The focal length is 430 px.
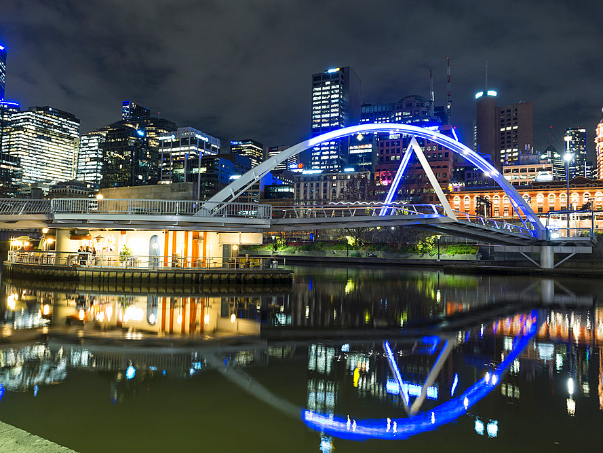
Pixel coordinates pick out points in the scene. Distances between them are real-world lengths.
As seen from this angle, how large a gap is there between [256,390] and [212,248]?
27.6m

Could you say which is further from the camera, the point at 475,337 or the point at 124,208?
the point at 124,208

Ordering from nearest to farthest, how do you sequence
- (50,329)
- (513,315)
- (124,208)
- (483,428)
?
(483,428)
(50,329)
(513,315)
(124,208)

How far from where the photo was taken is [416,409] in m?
9.28

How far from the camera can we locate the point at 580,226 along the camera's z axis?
68.4 m

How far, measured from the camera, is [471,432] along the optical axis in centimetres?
817

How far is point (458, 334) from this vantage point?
57.6 feet

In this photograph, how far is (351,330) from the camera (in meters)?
18.4

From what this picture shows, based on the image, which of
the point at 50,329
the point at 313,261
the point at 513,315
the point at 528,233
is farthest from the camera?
the point at 313,261

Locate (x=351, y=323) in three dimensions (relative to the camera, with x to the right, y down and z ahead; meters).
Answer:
(2.29, 4.49, 19.99)

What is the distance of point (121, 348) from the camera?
551 inches

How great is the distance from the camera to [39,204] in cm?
3581

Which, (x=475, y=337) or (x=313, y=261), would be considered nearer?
(x=475, y=337)

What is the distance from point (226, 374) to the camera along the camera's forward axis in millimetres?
11433

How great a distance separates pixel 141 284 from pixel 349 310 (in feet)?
54.0

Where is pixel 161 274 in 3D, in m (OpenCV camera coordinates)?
(-10.46, 3.54, 32.25)

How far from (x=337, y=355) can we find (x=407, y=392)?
389cm

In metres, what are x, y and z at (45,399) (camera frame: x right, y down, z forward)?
(-5.52, 3.74, 9.37)

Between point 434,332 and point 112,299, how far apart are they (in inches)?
706

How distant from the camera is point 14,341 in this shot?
572 inches

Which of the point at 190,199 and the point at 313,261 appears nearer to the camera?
the point at 190,199

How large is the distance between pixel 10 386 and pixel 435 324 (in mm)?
16200

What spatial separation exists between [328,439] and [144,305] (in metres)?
17.7
